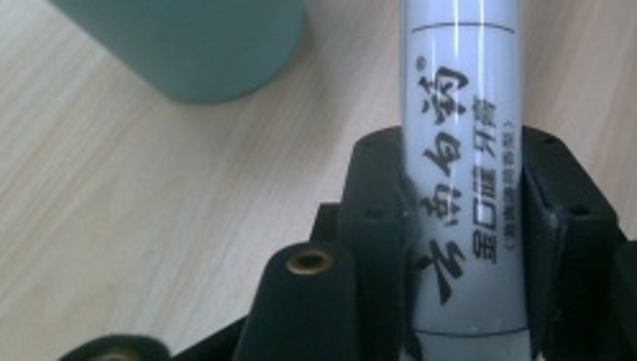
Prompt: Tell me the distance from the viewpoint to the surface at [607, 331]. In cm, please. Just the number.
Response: 7.4

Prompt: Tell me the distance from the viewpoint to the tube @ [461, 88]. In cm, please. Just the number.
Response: 8.6

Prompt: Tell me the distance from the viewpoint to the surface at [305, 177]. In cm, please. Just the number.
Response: 20.0

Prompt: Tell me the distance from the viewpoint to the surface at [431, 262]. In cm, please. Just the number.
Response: 8.9

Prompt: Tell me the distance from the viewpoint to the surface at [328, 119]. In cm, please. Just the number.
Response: 20.6

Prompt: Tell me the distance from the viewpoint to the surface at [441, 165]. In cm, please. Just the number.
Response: 8.8

